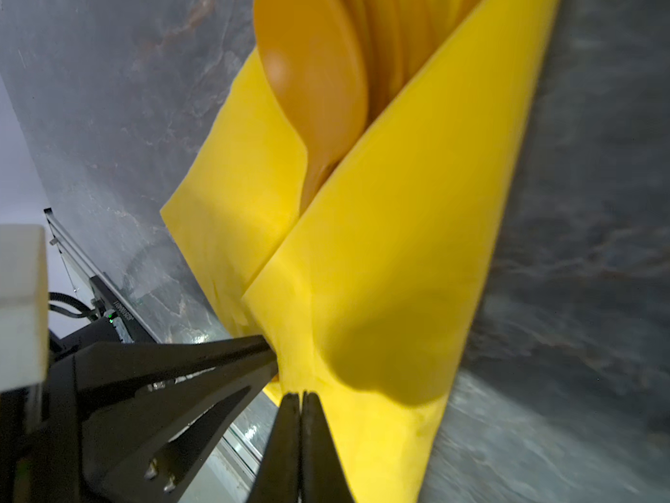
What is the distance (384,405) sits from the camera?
0.124 metres

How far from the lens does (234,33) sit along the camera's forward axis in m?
0.104

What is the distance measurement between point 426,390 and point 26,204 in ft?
2.214

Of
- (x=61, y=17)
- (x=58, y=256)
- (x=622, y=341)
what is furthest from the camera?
(x=58, y=256)

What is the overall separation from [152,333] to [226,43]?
0.993ft

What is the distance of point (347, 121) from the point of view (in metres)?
0.082

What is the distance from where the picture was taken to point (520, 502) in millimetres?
110

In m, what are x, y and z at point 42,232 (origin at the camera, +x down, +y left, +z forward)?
(-0.005, 0.081, 0.080)

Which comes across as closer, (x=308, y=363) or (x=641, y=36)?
(x=641, y=36)

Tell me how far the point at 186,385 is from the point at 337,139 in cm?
11.1

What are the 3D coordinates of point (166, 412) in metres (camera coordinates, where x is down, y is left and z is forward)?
(0.058, 0.065, 0.123)

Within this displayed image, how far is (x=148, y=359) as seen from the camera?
0.133 meters

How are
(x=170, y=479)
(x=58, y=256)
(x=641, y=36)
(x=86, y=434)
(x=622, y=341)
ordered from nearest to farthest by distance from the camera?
(x=641, y=36) → (x=622, y=341) → (x=86, y=434) → (x=170, y=479) → (x=58, y=256)

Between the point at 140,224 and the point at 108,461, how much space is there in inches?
6.56

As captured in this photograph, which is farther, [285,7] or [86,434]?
[86,434]

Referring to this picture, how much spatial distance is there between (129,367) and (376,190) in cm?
12.0

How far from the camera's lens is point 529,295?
0.082 metres

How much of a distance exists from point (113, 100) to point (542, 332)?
0.236 meters

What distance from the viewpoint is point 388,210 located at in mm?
87

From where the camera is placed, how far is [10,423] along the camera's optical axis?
0.109 metres

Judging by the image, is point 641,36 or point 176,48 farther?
point 176,48

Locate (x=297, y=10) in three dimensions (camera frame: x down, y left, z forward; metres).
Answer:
(-0.057, 0.010, 0.076)

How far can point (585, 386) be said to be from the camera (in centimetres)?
8.4
